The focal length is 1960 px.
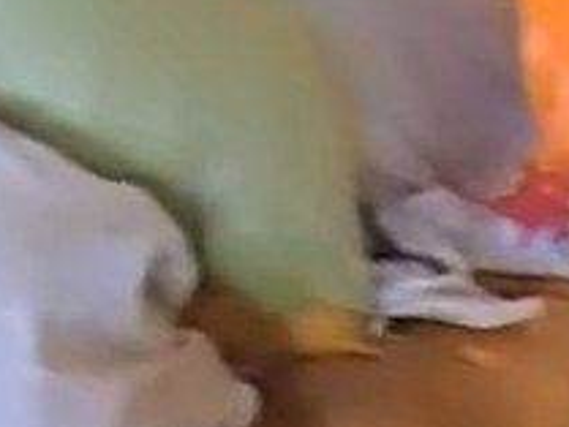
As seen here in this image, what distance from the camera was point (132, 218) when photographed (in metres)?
1.679

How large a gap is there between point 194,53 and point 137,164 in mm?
130

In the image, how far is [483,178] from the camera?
222.3 cm

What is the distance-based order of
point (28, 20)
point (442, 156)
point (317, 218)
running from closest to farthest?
point (28, 20) < point (317, 218) < point (442, 156)

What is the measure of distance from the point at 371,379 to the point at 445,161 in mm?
297

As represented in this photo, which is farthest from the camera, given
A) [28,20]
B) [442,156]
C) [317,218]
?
[442,156]

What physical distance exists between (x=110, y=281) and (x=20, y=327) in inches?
3.13

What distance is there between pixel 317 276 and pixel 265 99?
0.183m

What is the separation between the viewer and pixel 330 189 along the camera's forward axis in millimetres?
2022

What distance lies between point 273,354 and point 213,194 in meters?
0.198

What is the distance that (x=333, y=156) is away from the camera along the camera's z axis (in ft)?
6.665

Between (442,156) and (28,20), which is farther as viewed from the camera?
(442,156)

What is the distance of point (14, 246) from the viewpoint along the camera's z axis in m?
1.613

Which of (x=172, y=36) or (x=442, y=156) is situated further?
(x=442, y=156)

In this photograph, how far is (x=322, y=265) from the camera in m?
1.952

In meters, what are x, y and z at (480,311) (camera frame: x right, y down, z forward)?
(0.213, 0.107, 2.132)

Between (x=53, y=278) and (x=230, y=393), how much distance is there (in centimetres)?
30.7

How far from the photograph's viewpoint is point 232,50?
6.349 feet

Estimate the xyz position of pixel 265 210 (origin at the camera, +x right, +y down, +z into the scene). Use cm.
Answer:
(-1.8, -0.3, 191.5)

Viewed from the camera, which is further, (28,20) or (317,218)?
(317,218)

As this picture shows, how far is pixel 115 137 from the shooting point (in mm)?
1838

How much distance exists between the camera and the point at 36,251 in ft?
5.272

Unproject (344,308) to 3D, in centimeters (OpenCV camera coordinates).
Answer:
(5.9, 9.3, 193.3)
